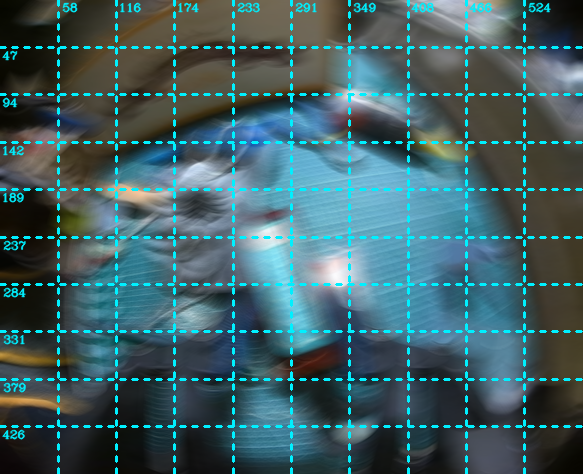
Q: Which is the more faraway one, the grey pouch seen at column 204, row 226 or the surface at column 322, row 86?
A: the surface at column 322, row 86
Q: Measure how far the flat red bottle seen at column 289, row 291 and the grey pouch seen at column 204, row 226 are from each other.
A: around 63 millimetres
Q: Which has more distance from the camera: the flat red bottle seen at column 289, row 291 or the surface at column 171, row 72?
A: the surface at column 171, row 72
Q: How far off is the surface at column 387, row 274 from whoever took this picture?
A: around 149 millimetres
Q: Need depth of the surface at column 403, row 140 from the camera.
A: around 173 millimetres
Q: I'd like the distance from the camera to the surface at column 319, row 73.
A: around 214 millimetres
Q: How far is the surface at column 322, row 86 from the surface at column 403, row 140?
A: around 130 millimetres
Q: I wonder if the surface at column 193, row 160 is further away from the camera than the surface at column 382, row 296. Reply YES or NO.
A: YES
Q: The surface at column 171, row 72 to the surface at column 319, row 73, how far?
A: around 169 millimetres
